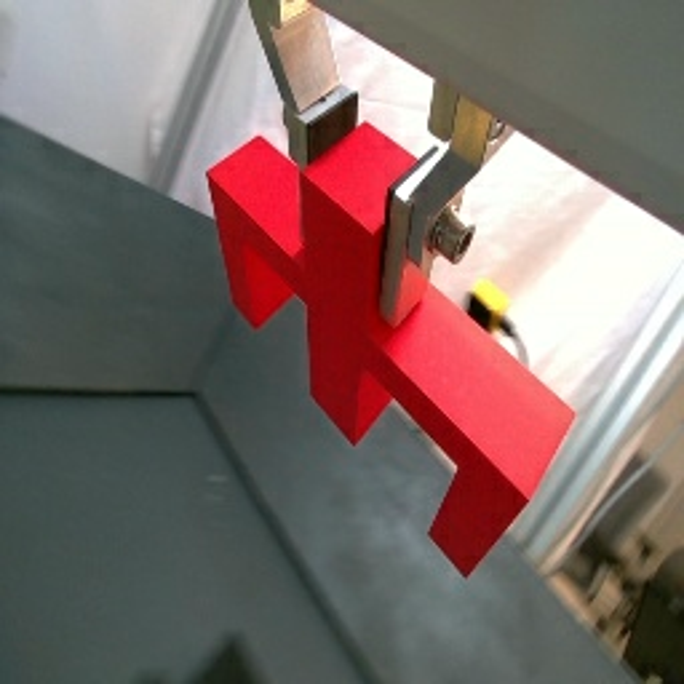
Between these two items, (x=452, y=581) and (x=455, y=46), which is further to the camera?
(x=452, y=581)

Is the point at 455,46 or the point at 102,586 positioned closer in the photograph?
the point at 455,46

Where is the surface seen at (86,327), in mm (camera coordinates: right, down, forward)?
(-278, -15, 467)

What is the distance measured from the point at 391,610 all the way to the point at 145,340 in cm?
38.3

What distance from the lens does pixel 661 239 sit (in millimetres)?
493

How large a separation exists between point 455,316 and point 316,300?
0.049 metres

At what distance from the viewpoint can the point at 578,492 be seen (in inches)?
19.82

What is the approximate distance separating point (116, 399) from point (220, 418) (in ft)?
0.443

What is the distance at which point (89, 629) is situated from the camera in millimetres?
307

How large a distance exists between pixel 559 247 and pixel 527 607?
0.337 metres

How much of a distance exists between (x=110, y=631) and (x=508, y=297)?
531 millimetres

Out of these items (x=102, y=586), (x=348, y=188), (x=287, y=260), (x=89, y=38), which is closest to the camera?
(x=348, y=188)

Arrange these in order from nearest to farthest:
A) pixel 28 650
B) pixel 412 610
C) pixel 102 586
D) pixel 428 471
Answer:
1. pixel 28 650
2. pixel 102 586
3. pixel 412 610
4. pixel 428 471

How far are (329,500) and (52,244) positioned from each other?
378mm

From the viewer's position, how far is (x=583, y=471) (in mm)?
505

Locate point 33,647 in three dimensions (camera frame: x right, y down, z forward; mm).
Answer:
(-202, 153, 279)

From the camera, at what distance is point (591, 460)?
504 millimetres

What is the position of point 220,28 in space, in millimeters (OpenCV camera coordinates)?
(-253, -529, 923)

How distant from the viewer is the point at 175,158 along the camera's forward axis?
1012 millimetres

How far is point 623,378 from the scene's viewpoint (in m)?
0.504

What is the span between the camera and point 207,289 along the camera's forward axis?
61.6 centimetres

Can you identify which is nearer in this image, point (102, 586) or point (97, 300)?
point (102, 586)

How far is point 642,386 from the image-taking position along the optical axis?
0.488 meters
